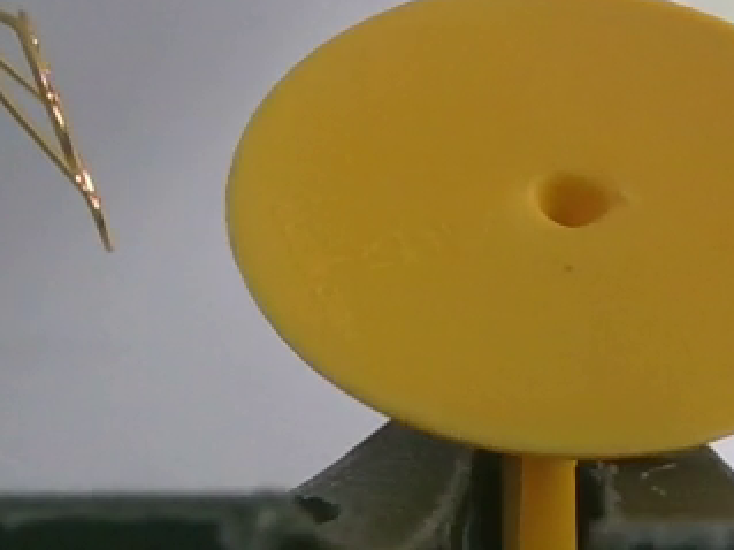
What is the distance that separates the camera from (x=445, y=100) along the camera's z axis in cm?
11.8

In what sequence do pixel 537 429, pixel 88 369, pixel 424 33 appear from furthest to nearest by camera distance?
pixel 88 369
pixel 424 33
pixel 537 429

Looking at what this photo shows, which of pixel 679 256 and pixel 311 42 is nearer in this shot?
pixel 679 256

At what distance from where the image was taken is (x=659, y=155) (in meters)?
0.11

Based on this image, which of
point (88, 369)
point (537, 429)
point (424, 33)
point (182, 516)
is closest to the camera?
point (182, 516)

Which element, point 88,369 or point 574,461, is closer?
point 574,461

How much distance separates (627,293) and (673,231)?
1.0 centimetres

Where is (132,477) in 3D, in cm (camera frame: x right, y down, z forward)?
(-15.9, 14.2, 77.2)

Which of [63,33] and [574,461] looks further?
[63,33]

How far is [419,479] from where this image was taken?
3.45 inches

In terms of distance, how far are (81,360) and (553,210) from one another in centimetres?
69.6

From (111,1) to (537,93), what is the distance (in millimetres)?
719

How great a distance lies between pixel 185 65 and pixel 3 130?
5.12 inches

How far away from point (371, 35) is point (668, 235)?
48mm

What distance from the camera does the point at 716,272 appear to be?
9.6 centimetres

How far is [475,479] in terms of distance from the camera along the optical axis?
0.09 metres

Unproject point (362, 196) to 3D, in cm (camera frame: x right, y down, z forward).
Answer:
(0.0, -0.8, 10.9)

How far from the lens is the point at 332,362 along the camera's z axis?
0.315 feet

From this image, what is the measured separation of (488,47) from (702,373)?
2.13 inches

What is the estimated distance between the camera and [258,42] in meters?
0.80

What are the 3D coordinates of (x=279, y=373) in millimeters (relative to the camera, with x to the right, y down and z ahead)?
(-60, 74, 792)

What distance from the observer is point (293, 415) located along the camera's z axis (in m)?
0.79

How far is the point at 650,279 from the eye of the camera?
0.316 feet
